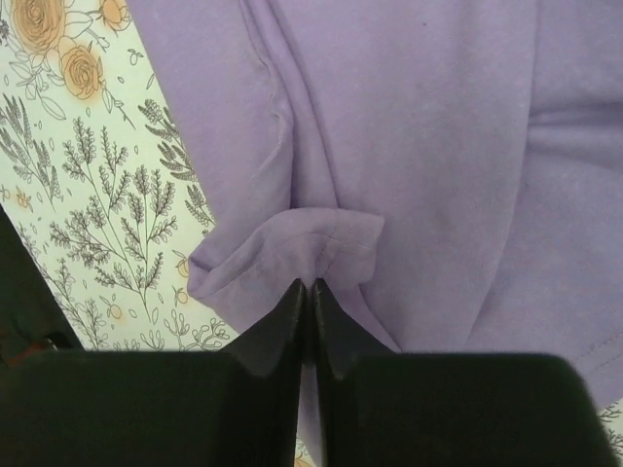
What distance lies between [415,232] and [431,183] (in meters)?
0.020

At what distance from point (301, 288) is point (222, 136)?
0.260 feet

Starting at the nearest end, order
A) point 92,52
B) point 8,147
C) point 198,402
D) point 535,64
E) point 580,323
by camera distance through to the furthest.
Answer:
point 198,402
point 535,64
point 580,323
point 92,52
point 8,147

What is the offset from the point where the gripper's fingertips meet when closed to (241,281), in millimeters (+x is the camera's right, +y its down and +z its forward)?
(-26, -2, 1)

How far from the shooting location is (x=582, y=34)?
122 mm

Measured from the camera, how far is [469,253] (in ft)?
0.466

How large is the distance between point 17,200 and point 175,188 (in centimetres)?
12.9

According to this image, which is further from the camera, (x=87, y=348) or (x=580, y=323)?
(x=87, y=348)

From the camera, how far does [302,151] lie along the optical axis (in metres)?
0.157

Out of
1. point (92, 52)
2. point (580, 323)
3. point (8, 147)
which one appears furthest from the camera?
point (8, 147)

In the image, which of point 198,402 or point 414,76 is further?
point 414,76

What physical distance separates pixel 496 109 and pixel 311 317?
0.093m

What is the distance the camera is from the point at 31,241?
9.80 inches

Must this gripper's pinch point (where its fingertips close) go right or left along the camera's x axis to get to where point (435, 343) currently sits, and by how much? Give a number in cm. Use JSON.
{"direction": "right", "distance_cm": 5.1}

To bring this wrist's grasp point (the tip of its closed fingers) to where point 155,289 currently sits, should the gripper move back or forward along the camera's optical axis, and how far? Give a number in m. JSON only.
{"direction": "forward", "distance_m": 0.070}

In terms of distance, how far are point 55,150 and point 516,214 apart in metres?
0.246

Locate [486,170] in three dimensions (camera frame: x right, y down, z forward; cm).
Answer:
(6.1, -2.3, 13.3)

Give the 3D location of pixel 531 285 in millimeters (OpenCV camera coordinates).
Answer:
(86, 19, 149)

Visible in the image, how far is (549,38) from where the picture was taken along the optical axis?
0.124 metres

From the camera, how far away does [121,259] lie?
8.82 inches

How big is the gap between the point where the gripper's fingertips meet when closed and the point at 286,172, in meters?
0.046

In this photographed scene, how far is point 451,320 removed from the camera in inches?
5.91

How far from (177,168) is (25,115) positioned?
4.43 inches

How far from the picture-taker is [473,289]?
0.474 ft

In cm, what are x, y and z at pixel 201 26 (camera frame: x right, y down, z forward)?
(-4.6, -8.8, 15.8)

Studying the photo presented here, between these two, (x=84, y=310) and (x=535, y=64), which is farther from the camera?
(x=84, y=310)

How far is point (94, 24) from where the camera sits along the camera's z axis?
0.195m
